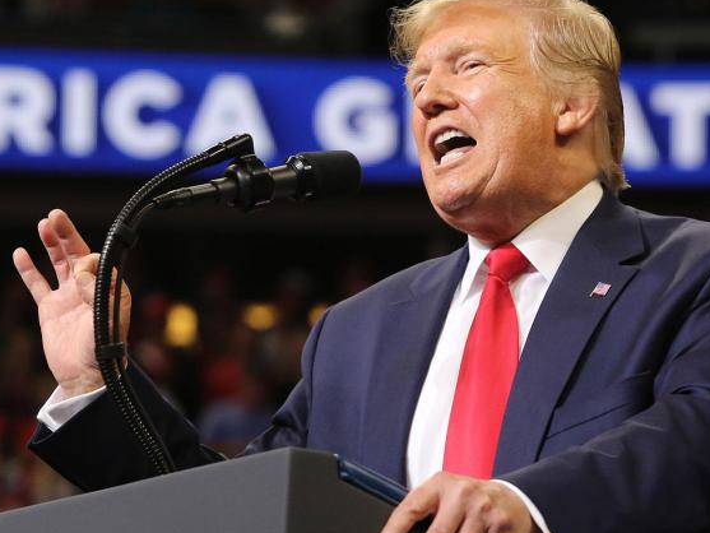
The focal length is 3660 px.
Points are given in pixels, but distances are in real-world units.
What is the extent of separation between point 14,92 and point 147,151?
0.90 m

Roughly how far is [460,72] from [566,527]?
4.20 ft

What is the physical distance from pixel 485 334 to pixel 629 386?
37 centimetres

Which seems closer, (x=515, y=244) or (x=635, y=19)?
(x=515, y=244)

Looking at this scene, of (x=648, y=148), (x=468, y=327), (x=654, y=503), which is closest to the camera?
(x=654, y=503)

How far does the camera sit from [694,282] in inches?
167

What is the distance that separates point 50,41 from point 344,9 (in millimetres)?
2271

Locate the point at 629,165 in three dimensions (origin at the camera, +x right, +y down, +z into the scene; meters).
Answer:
(1.67, -0.62, 22.43)

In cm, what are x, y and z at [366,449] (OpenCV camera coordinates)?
(1, 23, 451)

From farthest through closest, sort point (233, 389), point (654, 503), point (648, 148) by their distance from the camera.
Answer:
point (648, 148) > point (233, 389) > point (654, 503)

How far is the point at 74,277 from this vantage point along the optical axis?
4454mm

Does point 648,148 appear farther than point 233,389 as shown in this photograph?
Yes

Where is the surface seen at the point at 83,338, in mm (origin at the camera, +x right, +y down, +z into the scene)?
(-323, 86, 4356)

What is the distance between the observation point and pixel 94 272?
446 centimetres

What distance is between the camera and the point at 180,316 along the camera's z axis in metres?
24.3

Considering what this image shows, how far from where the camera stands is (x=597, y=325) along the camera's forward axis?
426 cm

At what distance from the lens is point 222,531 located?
326cm

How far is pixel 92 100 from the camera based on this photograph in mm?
22775

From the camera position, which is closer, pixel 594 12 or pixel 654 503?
pixel 654 503

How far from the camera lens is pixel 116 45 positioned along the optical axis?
23.2 m

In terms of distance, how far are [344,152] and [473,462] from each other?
400 mm

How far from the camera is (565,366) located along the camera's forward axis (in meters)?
4.18

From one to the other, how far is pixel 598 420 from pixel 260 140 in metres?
18.4
